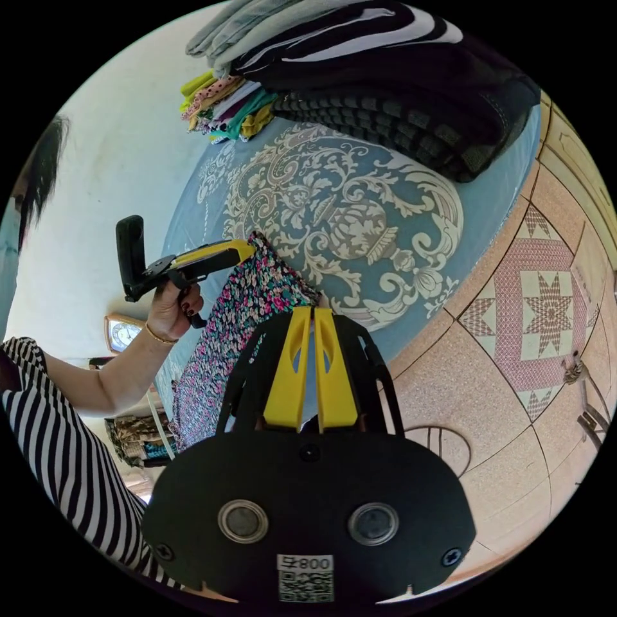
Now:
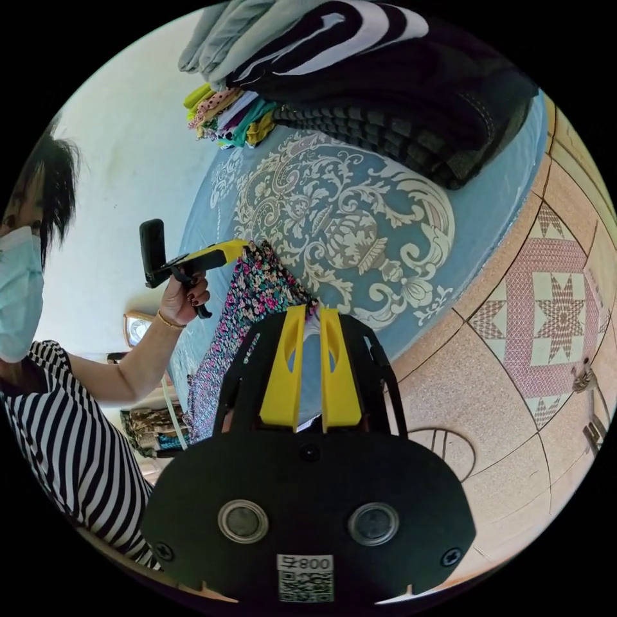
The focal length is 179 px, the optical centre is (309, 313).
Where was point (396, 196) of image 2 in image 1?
[404, 187]
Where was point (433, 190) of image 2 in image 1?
[442, 182]
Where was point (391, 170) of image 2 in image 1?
[398, 162]
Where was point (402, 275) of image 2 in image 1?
[413, 265]
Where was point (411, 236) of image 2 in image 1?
[422, 225]
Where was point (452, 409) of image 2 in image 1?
[445, 406]
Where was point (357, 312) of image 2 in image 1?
[366, 304]
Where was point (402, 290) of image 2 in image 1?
[414, 280]
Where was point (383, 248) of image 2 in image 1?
[393, 237]
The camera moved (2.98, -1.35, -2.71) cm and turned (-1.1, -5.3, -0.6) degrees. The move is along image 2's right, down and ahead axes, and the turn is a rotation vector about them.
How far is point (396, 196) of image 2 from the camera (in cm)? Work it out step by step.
Match in image 1: (404, 187)
Lens distortion: too large to triangulate
Estimated depth ≈ 20.2 cm
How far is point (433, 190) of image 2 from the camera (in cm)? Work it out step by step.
Match in image 1: (442, 182)
Lens distortion: too large to triangulate
Estimated depth ≈ 16.6 cm
